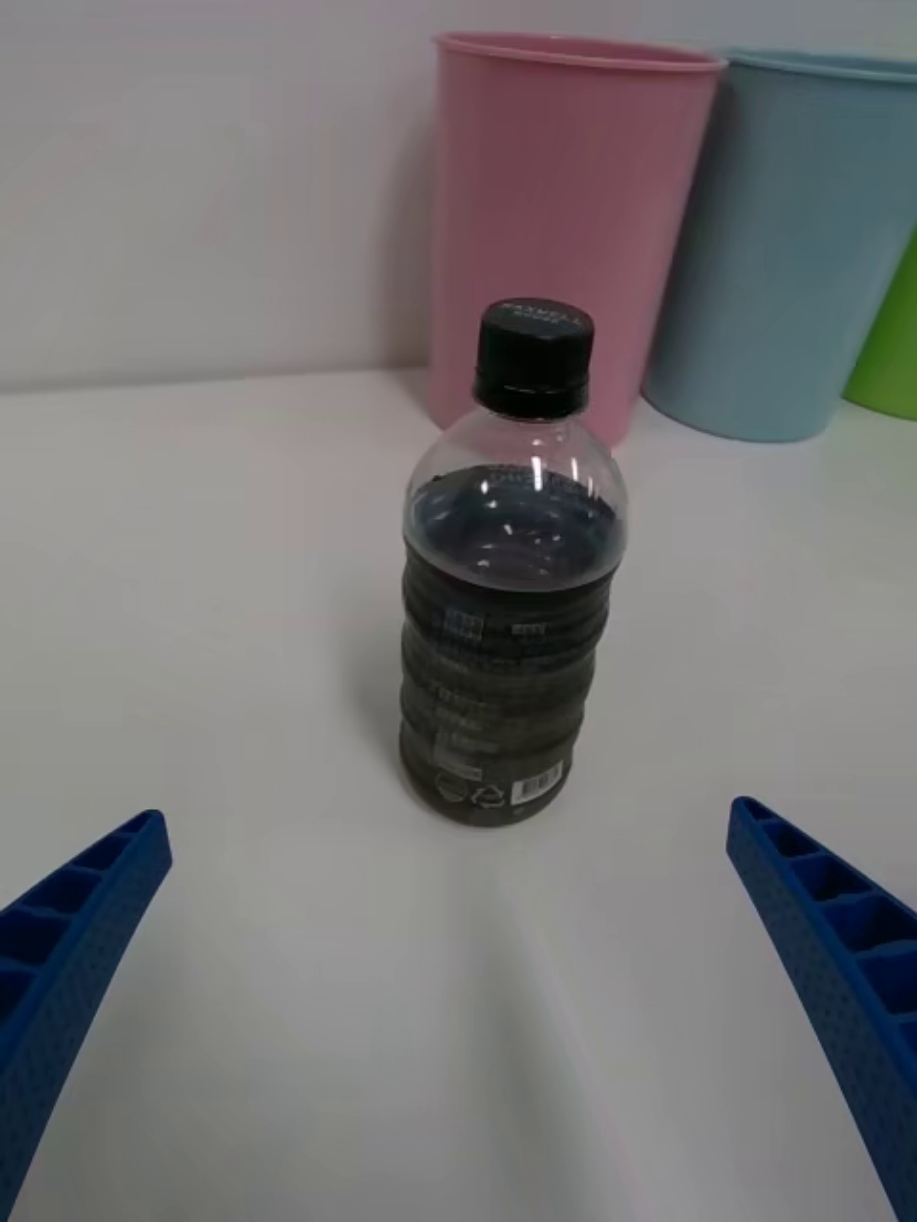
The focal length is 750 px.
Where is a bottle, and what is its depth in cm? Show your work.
Pixel: (511, 583)
Edge pixels: (406, 561), (618, 567)
Span in the image = √((618 - 406)² + (567 - 561)²) = 212 px
Real span ≈ 6.4 cm
Depth = focal length × real span / span in the image = 750 × 6.4 / 212 = 22.6 cm
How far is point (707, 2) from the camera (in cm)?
50.3
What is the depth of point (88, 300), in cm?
52.2
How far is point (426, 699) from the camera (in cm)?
25.6
